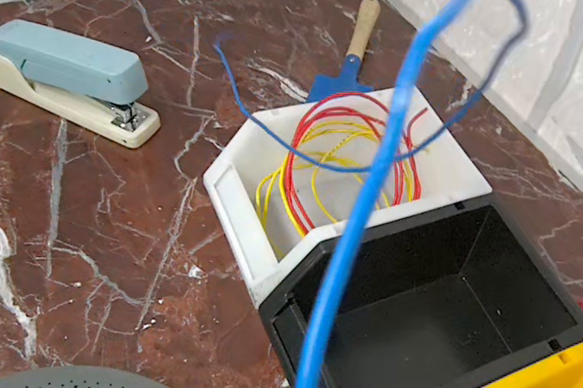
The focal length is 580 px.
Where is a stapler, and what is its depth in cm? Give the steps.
Pixel: (56, 69)
Edge pixels: (55, 113), (91, 38)
Span in the image = sqrt((91 - 55)^2 + (113 - 38)^2) = 83 px
Physical span: about 7.3 cm
Distance = focal length * physical span / span in the image = 580 * 7.3 / 83 = 51.0 cm
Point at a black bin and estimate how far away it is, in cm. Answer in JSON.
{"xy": [459, 309], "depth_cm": 45.1}
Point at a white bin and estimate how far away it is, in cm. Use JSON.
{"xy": [269, 248], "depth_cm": 40.3}
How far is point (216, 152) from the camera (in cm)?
51.2
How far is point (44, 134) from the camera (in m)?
0.489
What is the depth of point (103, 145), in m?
0.494
